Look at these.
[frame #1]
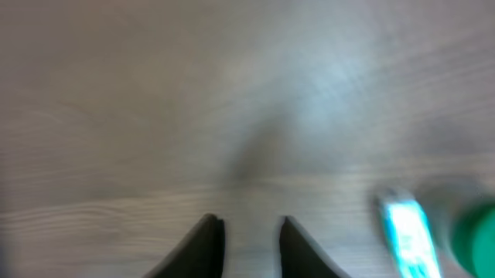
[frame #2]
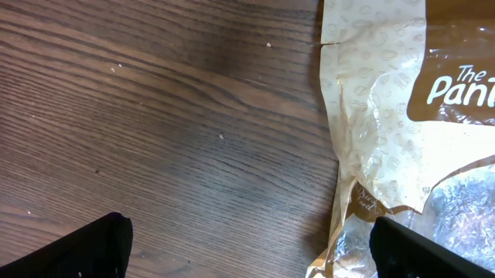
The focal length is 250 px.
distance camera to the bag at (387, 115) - 119 mm
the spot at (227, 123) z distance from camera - 160 mm
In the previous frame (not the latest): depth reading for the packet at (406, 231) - 205 mm
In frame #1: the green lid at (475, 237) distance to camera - 164 mm
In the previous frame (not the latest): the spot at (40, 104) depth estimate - 306 mm
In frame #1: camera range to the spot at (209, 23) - 268 mm
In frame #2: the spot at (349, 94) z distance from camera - 126 mm
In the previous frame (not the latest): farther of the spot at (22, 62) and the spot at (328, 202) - the spot at (22, 62)
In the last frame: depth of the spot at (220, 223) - 190 mm
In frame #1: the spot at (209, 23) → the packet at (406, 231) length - 271 mm
